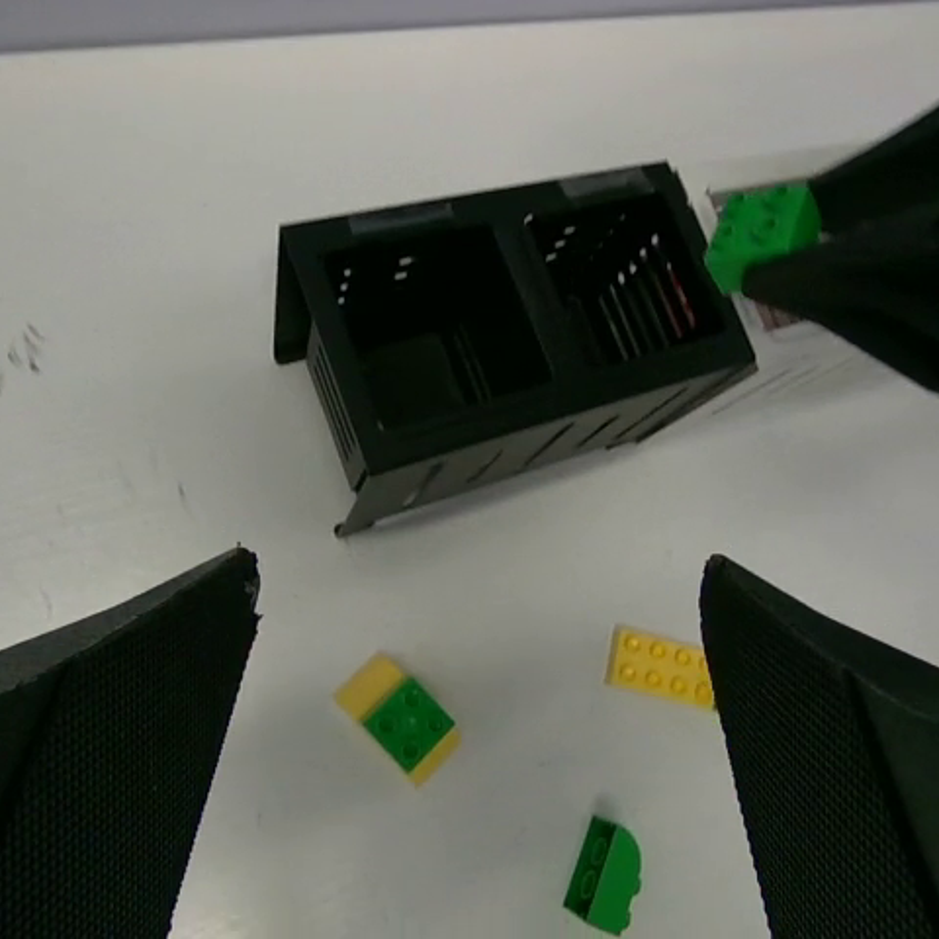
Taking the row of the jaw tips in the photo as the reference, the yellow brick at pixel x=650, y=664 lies below it.
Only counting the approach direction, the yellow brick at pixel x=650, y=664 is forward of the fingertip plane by 111 mm.
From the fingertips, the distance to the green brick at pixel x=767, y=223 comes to 189 mm.
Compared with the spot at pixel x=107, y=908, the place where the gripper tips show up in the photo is higher.
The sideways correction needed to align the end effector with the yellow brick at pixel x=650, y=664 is 86 mm right.
